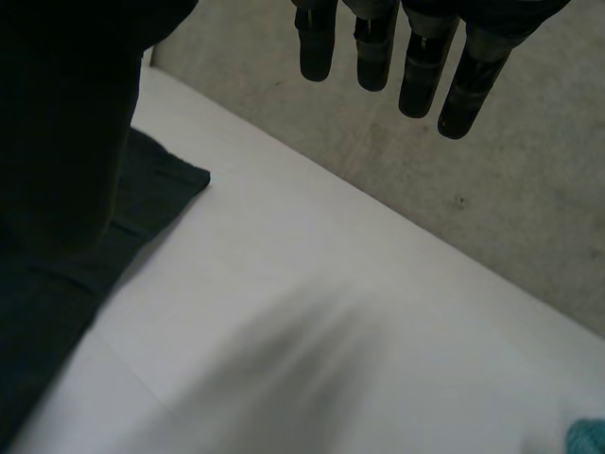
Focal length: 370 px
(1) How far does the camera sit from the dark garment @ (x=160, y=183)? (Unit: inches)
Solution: around 16.9 inches
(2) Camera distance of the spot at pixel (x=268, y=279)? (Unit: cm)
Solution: around 35.8 centimeters
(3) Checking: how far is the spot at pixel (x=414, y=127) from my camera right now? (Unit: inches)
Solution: around 25.0 inches
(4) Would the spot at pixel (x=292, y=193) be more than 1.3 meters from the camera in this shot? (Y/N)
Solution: N
